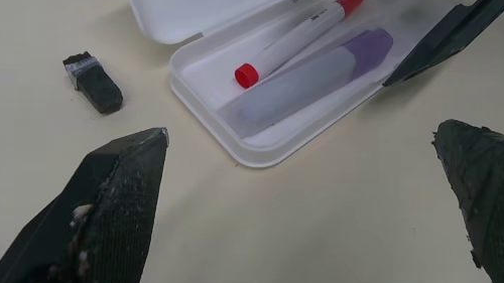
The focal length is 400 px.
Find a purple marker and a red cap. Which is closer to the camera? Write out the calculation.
Purple marker: pixel (329, 69), depth ~ 22.8 cm
Red cap: pixel (349, 2), depth ~ 28.4 cm
Comparison: 22.8 < 28.4
Answer: purple marker
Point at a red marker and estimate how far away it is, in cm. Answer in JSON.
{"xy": [286, 47], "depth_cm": 25.4}
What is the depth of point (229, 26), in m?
0.250
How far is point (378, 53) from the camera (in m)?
0.240
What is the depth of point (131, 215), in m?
0.077
